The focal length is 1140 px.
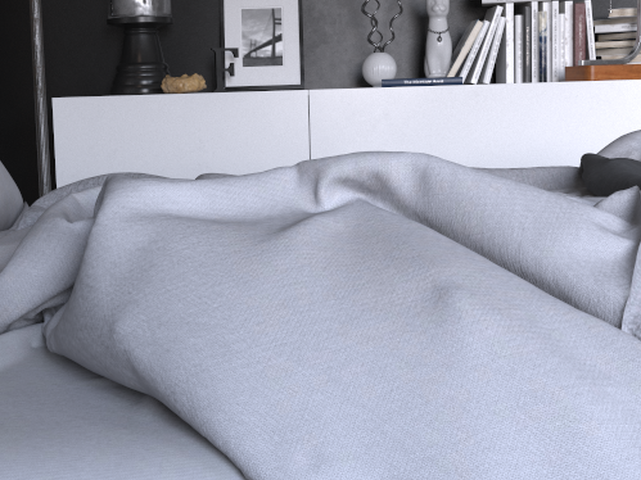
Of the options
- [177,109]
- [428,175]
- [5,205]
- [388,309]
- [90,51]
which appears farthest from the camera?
[90,51]

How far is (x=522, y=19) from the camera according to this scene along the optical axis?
439 cm

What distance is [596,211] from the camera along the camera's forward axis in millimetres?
1197

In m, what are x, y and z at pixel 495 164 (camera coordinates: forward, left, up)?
(4.13, -0.63, 0.27)

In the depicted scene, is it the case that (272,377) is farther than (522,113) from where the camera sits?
No

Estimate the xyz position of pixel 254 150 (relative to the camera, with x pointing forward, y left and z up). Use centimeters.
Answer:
(410, 24, 32)

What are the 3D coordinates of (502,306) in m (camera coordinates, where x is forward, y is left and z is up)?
(1.06, -0.17, -0.06)

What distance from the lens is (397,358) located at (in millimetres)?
1018

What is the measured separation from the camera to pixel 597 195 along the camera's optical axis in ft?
6.38

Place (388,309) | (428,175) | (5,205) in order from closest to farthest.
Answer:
(388,309)
(428,175)
(5,205)

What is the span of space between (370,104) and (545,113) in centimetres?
62

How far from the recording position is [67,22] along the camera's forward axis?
15.3 ft

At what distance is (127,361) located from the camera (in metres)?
1.08

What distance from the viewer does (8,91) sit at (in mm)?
4688

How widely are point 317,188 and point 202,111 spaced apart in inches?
110

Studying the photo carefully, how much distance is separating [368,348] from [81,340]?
0.32m

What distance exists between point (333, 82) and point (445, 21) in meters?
0.57

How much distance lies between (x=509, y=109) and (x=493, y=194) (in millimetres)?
2946

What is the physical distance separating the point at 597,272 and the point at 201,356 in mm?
393

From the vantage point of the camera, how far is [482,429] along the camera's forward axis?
0.96m

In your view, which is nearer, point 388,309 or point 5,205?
point 388,309

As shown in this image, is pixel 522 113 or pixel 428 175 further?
pixel 522 113

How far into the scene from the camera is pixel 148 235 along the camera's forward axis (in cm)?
118
